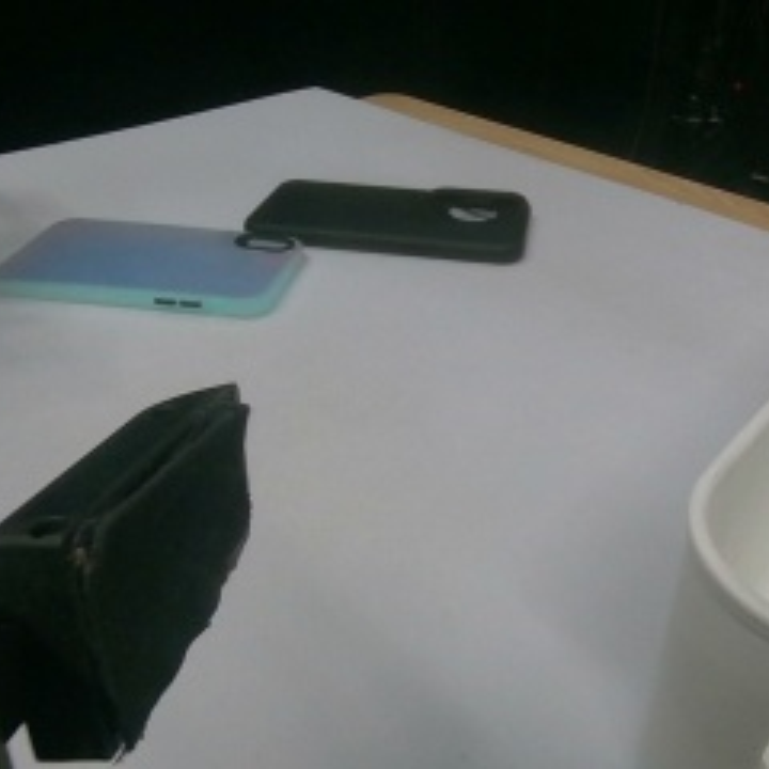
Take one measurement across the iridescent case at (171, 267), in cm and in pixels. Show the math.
Physical span: about 15.4 cm
Edge pixels: (13, 253), (293, 279)
Apparent span = sqrt((293 - 13)^2 + (279 - 253)^2) = 281 px
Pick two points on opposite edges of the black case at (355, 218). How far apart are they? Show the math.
Physical span: about 16.5 cm
Edge pixels: (252, 213), (527, 228)
Apparent span = sqrt((527 - 252)^2 + (228 - 213)^2) = 275 px
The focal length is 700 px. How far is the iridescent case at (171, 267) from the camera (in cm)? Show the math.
Distance = focal length * physical span / apparent span = 700 * 15.4 / 281 = 38.4 cm
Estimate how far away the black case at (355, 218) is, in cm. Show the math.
Distance = focal length * physical span / apparent span = 700 * 16.5 / 275 = 42.0 cm
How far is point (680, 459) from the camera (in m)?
0.266
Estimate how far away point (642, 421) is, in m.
0.284
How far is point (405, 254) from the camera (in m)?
0.397
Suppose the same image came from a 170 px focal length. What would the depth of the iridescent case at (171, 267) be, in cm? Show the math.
Distance = focal length * physical span / apparent span = 170 * 15.4 / 281 = 9.3 cm
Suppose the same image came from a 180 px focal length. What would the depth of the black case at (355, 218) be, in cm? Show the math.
Distance = focal length * physical span / apparent span = 180 * 16.5 / 275 = 10.8 cm
